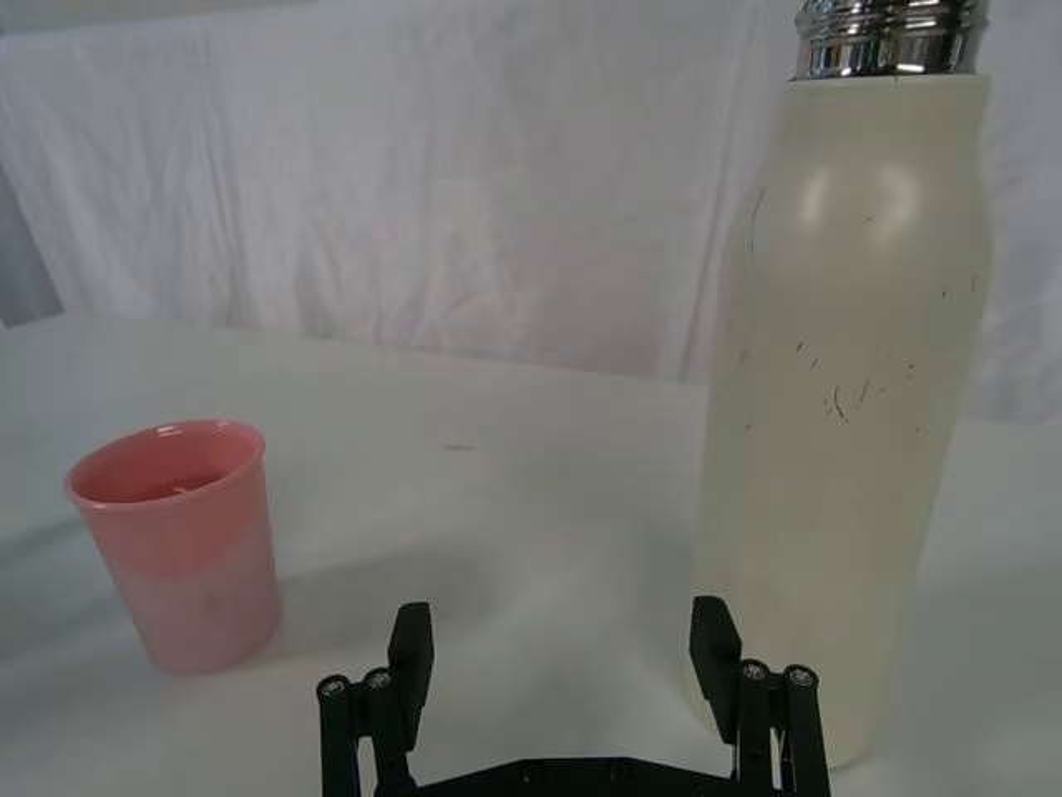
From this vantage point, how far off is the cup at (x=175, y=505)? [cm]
Around 22.0 cm.
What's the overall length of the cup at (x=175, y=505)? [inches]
Around 4.0 in.
